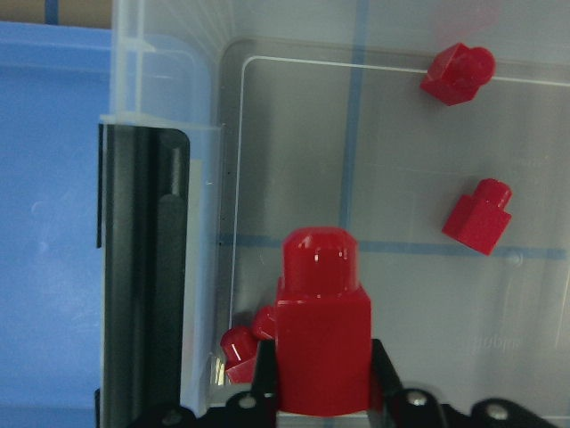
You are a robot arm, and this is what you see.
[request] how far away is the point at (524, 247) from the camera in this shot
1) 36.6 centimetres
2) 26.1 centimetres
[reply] 1
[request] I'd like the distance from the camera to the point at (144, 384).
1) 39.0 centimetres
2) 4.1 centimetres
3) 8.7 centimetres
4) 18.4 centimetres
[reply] 4
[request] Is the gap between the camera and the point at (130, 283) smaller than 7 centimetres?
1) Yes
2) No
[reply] 2
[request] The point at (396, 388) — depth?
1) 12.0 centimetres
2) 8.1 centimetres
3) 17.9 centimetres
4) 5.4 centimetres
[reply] 1
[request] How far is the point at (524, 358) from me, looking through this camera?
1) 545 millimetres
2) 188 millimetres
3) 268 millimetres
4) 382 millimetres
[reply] 4
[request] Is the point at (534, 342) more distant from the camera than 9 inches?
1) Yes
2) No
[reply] 1
